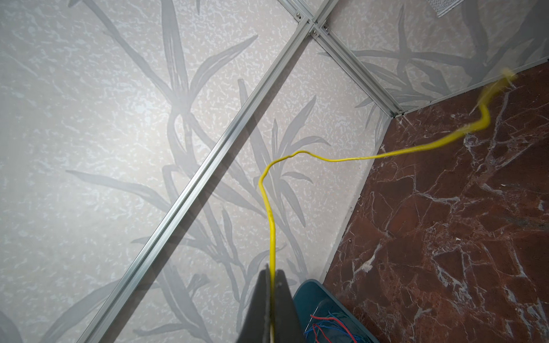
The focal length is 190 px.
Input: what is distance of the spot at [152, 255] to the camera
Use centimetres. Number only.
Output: 36.7
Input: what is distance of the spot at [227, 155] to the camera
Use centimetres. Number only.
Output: 47.7
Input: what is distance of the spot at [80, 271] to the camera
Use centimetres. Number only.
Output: 36.0
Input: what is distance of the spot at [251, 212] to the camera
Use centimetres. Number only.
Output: 48.6
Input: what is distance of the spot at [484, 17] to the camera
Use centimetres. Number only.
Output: 40.0
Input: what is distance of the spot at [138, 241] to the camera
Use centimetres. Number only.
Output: 39.7
